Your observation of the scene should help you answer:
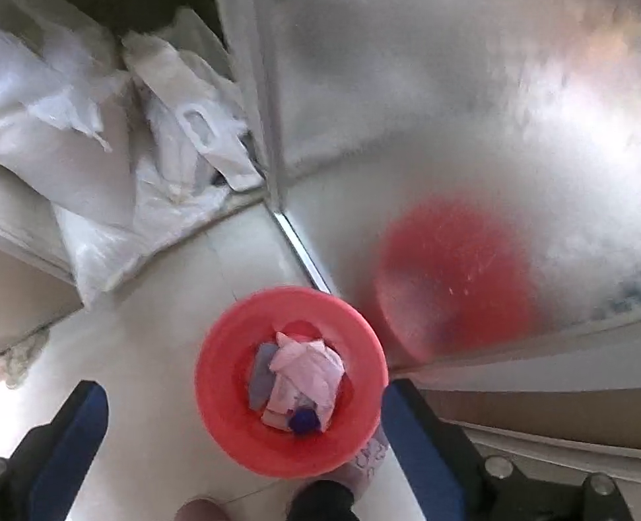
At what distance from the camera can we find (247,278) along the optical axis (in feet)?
2.365

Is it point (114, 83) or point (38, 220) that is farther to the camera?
point (38, 220)

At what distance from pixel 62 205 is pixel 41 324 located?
28.7 cm

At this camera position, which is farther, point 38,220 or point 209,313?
point 209,313

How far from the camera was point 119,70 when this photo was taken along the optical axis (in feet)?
1.320

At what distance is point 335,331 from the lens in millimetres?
566

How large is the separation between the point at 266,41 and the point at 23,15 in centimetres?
26.5

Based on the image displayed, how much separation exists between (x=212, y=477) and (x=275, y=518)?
138 millimetres

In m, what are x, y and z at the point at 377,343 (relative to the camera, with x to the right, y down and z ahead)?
(0.065, 0.092, 0.444)

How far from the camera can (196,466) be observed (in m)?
0.626

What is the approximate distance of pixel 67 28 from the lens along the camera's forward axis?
1.000 feet

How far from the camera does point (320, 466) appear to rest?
41.8 cm

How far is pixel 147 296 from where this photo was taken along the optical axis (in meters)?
0.701

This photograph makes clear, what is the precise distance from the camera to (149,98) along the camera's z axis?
49.2 centimetres

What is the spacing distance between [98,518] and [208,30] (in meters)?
0.849

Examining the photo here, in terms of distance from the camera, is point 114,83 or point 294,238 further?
point 294,238

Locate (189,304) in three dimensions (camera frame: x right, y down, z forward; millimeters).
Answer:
(-238, 79, 702)

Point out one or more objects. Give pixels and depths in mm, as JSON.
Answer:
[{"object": "small deep-blue cap", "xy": [304, 421], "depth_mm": 608}]
